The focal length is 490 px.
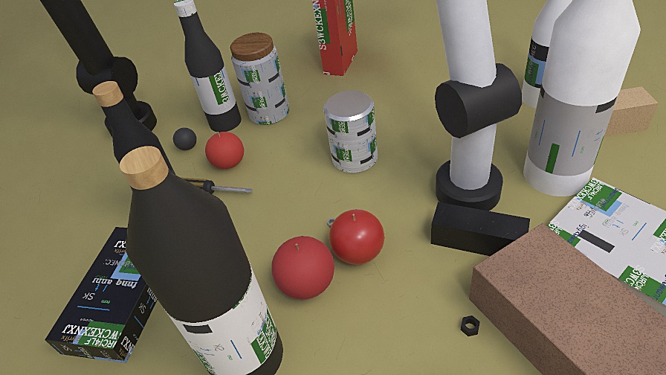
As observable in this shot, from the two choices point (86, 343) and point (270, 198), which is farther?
point (270, 198)

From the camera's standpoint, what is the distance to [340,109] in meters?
0.705

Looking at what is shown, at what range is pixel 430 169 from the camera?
75.4 cm

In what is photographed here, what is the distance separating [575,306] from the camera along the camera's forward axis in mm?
494

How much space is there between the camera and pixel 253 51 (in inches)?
30.79

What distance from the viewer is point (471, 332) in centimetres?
55.1

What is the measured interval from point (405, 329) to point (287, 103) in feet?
1.561

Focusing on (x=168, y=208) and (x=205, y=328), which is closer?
(x=168, y=208)

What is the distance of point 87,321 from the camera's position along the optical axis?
589 mm

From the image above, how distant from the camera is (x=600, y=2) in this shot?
51.0 centimetres

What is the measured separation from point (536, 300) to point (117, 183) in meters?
0.666

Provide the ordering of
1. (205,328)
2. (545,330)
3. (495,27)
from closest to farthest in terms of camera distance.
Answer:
(205,328)
(545,330)
(495,27)

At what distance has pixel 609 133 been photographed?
2.469 ft

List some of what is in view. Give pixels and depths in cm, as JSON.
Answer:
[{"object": "jar", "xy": [260, 78], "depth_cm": 81.0}, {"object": "nut", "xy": [470, 321], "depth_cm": 56.4}, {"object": "bottle", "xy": [198, 268], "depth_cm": 38.7}, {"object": "box", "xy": [105, 307], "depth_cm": 60.0}]

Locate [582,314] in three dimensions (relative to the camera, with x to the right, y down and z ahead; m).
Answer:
(0.249, 0.126, 0.487)

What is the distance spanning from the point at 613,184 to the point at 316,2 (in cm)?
56.7

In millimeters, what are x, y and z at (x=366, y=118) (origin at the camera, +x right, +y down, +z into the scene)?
(48, -99, 700)

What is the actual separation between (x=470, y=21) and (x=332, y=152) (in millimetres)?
301
